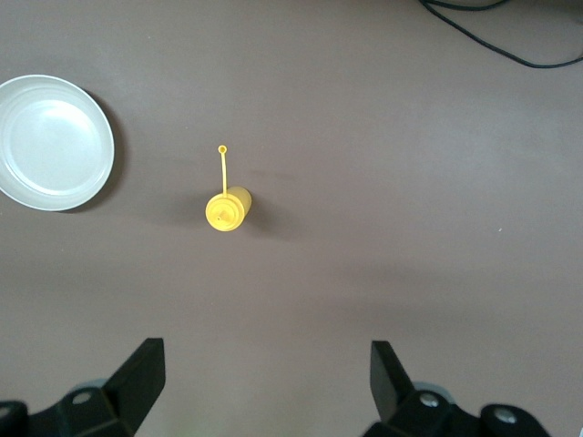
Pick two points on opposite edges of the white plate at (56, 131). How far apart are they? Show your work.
Actual size ≈ 19.7 cm
Edges: (56, 77), (56, 209)
Size in the image = 209 − 77 = 132 px
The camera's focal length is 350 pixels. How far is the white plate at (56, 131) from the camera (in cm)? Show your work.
Distance = focal length × actual size / size in the image = 350 × 19.7 / 132 = 52.2 cm
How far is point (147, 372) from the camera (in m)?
0.133
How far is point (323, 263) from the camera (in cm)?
59.9
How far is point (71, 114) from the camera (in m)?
0.536
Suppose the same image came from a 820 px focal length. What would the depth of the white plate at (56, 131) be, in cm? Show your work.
Distance = focal length × actual size / size in the image = 820 × 19.7 / 132 = 122.4 cm
